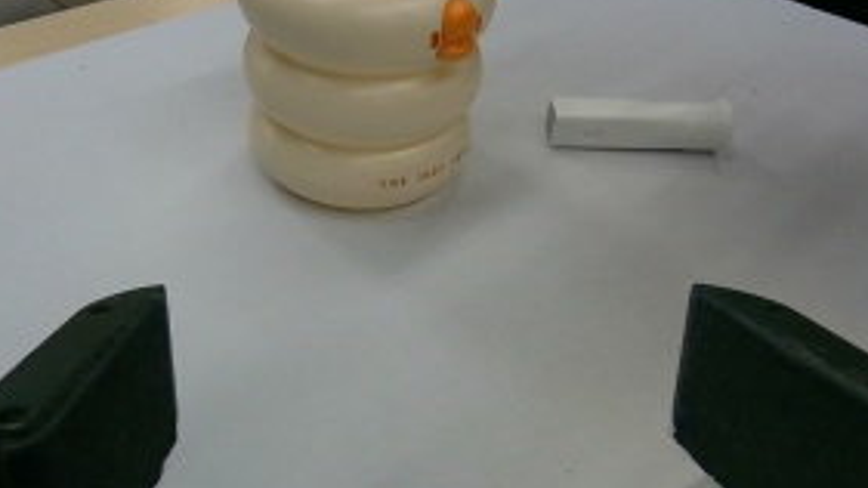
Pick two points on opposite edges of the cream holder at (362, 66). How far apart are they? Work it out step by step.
True span ~ 9.4 cm
Opposite edges: (245, 60), (480, 60)
Span in pixels = 480 - 245 = 235 px
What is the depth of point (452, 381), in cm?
23.6
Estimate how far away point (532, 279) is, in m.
0.275
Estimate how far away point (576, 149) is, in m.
0.343
